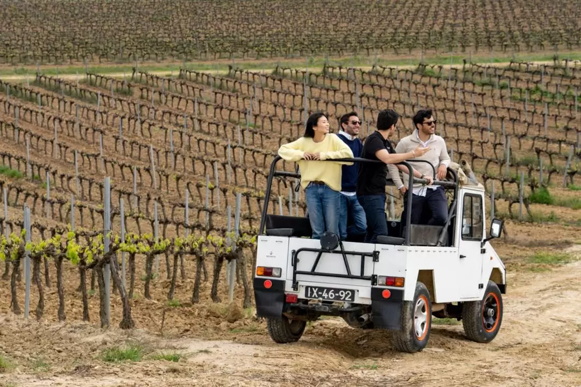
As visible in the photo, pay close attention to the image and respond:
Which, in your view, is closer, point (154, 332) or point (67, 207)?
point (154, 332)

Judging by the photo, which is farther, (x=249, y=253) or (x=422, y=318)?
(x=249, y=253)

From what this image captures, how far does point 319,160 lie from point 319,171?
0.12m

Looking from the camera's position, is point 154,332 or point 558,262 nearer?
point 154,332

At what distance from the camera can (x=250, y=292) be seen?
31125 millimetres

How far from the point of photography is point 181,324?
24.9 meters

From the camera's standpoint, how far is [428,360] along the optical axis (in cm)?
1923

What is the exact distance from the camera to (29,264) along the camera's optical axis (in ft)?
87.5

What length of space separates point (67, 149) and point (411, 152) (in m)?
48.4

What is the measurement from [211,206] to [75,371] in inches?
1416

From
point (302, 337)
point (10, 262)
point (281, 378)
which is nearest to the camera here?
point (281, 378)

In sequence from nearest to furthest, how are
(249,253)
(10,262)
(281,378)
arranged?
(281,378) → (10,262) → (249,253)

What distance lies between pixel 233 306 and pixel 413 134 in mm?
5576

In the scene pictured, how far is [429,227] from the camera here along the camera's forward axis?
64.9ft

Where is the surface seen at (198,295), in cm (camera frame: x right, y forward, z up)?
(-142, 2970, -156)

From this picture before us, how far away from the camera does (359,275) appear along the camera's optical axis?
62.0ft

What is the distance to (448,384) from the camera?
56.1 feet

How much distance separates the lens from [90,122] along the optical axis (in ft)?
244

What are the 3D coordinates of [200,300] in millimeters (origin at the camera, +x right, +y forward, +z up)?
(-1416, 30594, -1688)

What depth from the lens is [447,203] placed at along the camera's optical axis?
20734 mm

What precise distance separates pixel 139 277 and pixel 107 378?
1880 cm

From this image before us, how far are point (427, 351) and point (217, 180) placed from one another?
3550 centimetres

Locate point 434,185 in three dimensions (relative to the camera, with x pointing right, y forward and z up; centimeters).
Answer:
(148, 1994, 9)
